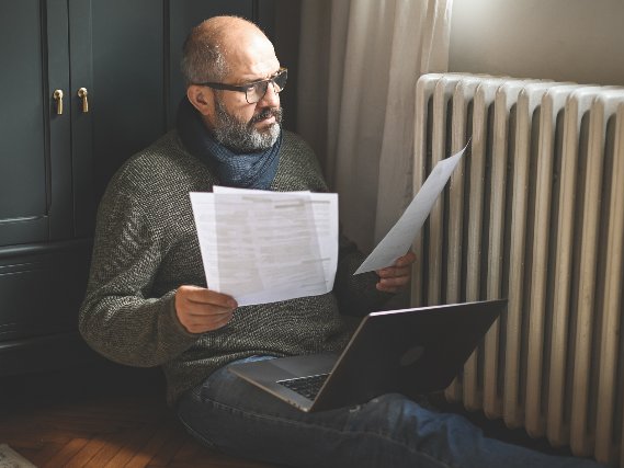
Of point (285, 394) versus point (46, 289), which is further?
point (46, 289)

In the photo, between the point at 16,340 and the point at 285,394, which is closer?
the point at 285,394

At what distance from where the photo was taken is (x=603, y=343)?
1.77 meters

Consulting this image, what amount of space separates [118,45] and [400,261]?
75cm

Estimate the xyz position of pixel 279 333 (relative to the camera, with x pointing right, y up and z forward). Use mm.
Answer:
(-64, -193, 1980)

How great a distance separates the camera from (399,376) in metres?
1.74

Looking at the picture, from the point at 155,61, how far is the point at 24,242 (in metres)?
0.48

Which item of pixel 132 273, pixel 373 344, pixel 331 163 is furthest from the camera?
pixel 331 163

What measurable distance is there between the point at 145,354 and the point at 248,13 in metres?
0.87

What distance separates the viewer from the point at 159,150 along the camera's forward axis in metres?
2.00

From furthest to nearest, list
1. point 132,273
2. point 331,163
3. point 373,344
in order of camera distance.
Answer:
point 331,163, point 132,273, point 373,344

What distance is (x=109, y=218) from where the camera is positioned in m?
1.93

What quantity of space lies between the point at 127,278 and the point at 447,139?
69 centimetres

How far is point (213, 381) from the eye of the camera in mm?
1904

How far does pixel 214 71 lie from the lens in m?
1.98

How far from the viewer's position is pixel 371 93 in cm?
231

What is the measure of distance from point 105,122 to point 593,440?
3.84ft

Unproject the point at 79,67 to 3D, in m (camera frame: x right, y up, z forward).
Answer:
(-0.48, 0.34, 2.10)

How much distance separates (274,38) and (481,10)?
1.66 ft

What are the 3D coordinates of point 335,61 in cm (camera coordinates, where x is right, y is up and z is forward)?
(5, 40, 239)

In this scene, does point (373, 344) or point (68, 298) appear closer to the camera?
point (373, 344)

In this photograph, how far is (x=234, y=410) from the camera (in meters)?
1.86

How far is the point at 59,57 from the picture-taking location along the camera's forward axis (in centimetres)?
207
